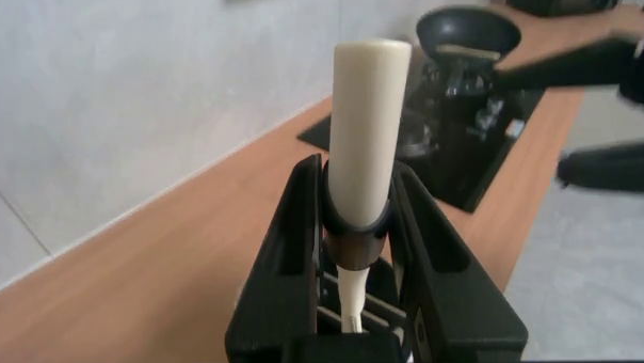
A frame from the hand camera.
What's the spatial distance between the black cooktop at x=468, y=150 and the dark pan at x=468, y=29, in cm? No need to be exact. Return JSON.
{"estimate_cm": 44}
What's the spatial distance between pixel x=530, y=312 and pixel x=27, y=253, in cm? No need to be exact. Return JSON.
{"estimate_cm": 153}
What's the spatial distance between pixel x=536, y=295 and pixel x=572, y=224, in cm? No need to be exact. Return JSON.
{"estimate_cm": 52}
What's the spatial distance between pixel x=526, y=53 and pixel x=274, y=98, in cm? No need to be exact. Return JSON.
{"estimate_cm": 87}
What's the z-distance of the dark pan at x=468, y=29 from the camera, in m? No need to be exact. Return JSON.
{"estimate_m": 1.00}
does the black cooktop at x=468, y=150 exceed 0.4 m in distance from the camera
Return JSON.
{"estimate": true}
